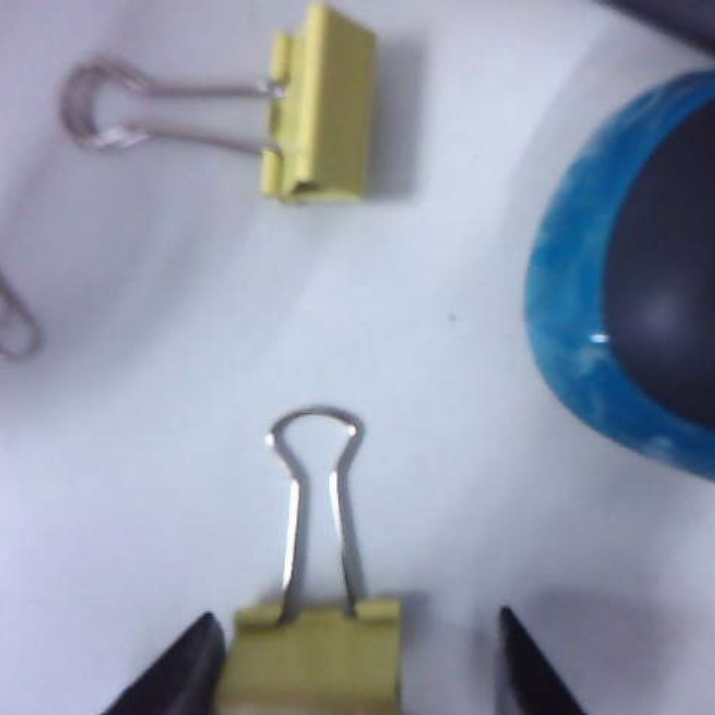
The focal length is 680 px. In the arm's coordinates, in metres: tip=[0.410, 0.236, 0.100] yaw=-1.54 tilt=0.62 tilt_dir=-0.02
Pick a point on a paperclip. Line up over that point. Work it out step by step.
Paperclip: pixel (0, 316)
Spot straight below the gripper: (370, 596)
Gap right in the image ~ -0.060 m
Gap up in the image ~ 0.043 m
Image right, in the arm's axes = (cos(yaw), sin(yaw)) = (cos(-1.54), sin(-1.54)) = (0.031, -1.000)
Image up, in the arm's axes = (-sin(yaw), cos(yaw)) = (1.000, 0.031)
Move = gap right * image right + gap up * image up = -0.060 * (0.031, -1.000) + 0.043 * (1.000, 0.031) = (0.041, 0.061) m
Goal = tip + move = (0.410, 0.236) + (0.041, 0.061) = (0.451, 0.297) m
Distance to move = sqrt(0.041**2 + 0.061**2) = 0.073 m
Lined up to begin with (within 0.02 m)? 0.073 >= 0.02, so no
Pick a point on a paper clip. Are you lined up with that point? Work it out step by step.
Paper clip: pixel (319, 88)
Spot straight below the gripper: (370, 596)
Gap right in the image ~ -0.009 m
Gap up in the image ~ 0.075 m
Image right, in the arm's axes = (cos(yaw), sin(yaw)) = (cos(-1.54), sin(-1.54)) = (0.031, -1.000)
Image up, in the arm's axes = (-sin(yaw), cos(yaw)) = (1.000, 0.031)
Move = gap right * image right + gap up * image up = -0.009 * (0.031, -1.000) + 0.075 * (1.000, 0.031) = (0.075, 0.011) m
Goal = tip + move = (0.410, 0.236) + (0.075, 0.011) = (0.485, 0.247) m
Distance to move = sqrt(0.075**2 + 0.011**2) = 0.076 m
Lined up (within 0.02 m)? 0.076 >= 0.02, so no
